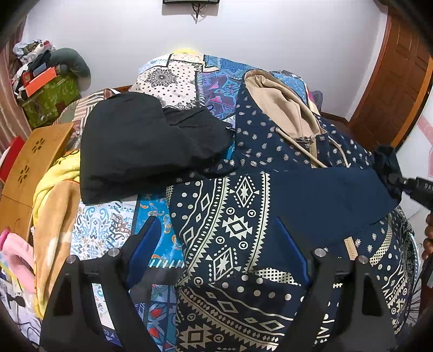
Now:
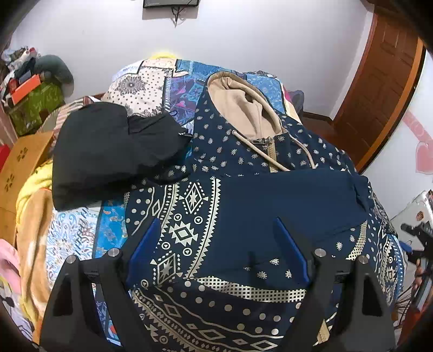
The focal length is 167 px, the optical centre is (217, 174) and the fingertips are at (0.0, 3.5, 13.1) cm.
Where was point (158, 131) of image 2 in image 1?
[198, 124]
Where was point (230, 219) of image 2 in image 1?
[283, 212]
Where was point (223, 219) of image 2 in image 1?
[275, 212]
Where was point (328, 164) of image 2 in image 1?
[358, 164]
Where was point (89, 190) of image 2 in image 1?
[128, 182]
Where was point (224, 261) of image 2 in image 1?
[281, 252]
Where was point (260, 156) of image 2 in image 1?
[303, 153]
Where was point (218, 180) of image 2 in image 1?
[267, 174]
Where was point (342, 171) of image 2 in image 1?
[372, 171]
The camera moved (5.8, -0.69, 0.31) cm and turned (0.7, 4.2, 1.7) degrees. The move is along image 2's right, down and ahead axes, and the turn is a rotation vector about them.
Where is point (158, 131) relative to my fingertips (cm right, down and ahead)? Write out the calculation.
Match in image 1: (198, 124)
Lens distortion: too large to triangulate
Estimated depth ≈ 33.1 cm
Right of the camera ≈ -12.4 cm
Down from the camera ≈ -9.2 cm
Offset = (right, down, depth) - fingertips = (-12.4, -9.2, 33.1) - (0.0, 3.5, 13.1) = (-12.4, -12.7, 20.0) cm
Would the fingertips close on that exact spot? no
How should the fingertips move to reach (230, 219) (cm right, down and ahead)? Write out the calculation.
Match in image 1: (283, 212)
Lens distortion: too large to triangulate
Estimated depth ≈ 21.7 cm
Right of the camera = (x - centre x) * depth / focal length = (230 - 217) * 21.7 / 167 = 1.7 cm
Down from the camera = (y - centre y) * depth / focal length = (219 - 174) * 21.7 / 167 = 5.8 cm
Offset = (right, down, depth) - fingertips = (1.7, 5.8, 21.7) - (0.0, 3.5, 13.1) = (1.7, 2.3, 8.6) cm
Would the fingertips close on that exact spot? no
